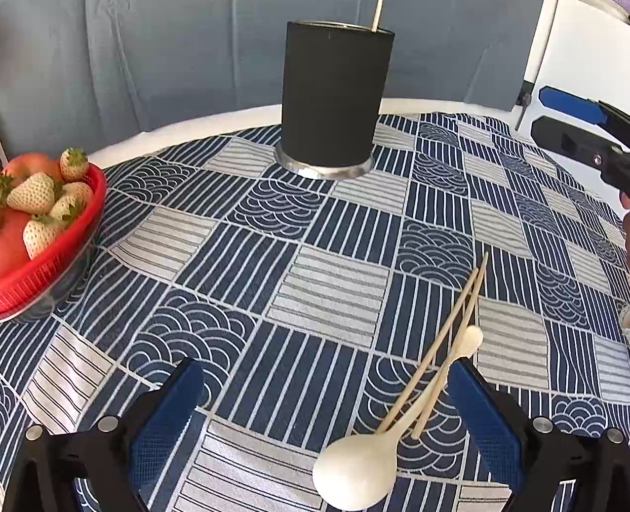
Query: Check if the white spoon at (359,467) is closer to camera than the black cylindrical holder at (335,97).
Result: Yes
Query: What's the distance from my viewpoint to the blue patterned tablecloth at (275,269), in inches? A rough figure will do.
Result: 9 in
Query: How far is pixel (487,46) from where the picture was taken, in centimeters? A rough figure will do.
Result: 49 cm
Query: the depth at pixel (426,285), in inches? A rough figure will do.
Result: 9 in
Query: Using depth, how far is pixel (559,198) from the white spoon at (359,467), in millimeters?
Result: 501 mm
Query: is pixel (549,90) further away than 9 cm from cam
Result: Yes
